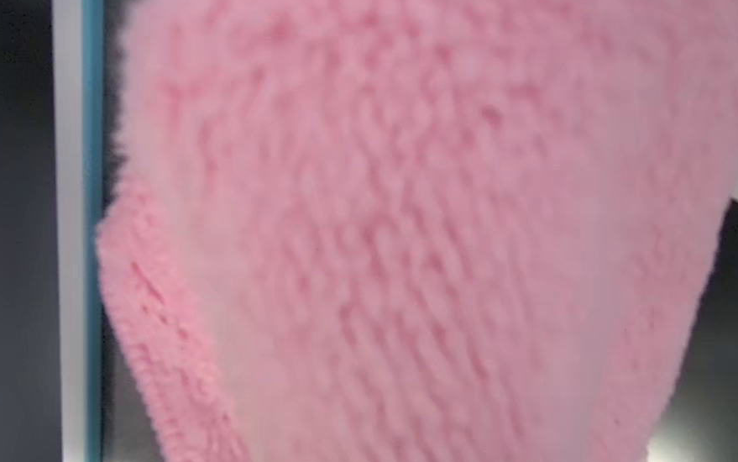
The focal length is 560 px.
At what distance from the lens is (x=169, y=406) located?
88mm

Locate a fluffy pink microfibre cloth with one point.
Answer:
(426, 259)

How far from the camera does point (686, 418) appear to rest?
0.393 ft

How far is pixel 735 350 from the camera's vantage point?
0.114 meters

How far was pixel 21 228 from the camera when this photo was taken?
0.610 feet

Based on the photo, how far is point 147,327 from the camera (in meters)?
0.086

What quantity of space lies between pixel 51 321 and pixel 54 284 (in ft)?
0.041

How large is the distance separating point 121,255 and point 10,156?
0.396 ft

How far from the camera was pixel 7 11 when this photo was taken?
0.171m

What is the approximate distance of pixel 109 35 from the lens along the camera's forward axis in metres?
0.163

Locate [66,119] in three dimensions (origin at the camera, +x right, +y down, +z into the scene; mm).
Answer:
(-79, -26, 170)

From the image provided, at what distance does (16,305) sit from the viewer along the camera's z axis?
194mm

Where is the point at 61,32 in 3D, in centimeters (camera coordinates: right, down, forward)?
(-7.7, -4.5, 16.5)
